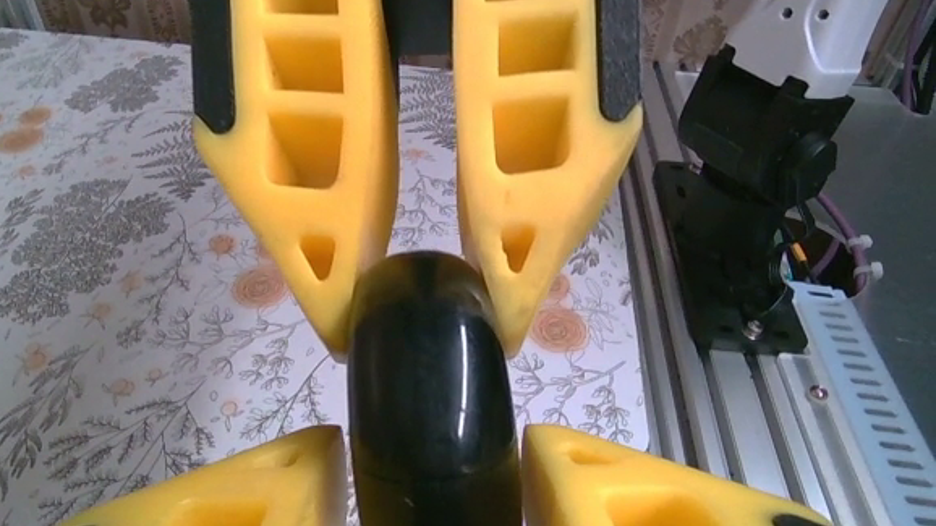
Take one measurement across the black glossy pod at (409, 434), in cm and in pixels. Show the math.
True span ≈ 1.9 cm
Edges: (351, 441), (513, 422)
Span in the image = sqrt((513 - 351)^2 + (441 - 422)^2) = 163 px
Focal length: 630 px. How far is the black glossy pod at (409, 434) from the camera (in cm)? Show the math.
Depth = focal length * true span / span in the image = 630 * 1.9 / 163 = 7.3 cm
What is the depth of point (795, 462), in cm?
34.6
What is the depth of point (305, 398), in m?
0.37
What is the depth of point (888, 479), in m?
0.34
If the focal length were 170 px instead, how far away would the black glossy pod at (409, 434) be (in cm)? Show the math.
Depth = focal length * true span / span in the image = 170 * 1.9 / 163 = 2.0 cm
